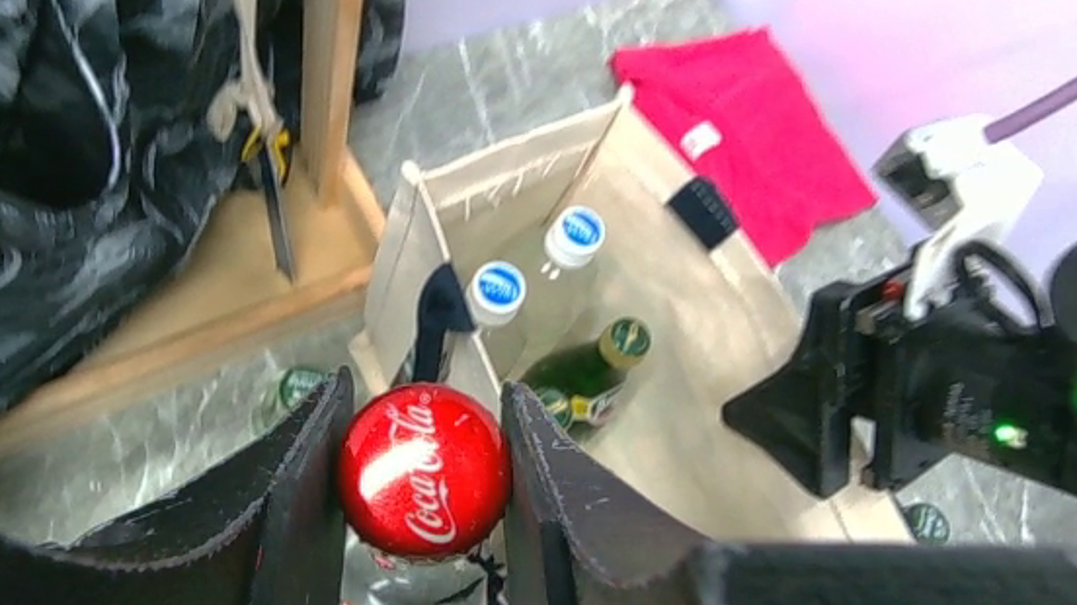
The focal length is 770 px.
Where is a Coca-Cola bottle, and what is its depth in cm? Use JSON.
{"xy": [424, 457], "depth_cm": 10.2}
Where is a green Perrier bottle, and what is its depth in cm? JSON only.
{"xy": [590, 369], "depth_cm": 48.2}
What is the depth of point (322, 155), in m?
0.589
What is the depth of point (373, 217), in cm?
60.5
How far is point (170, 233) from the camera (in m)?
0.443
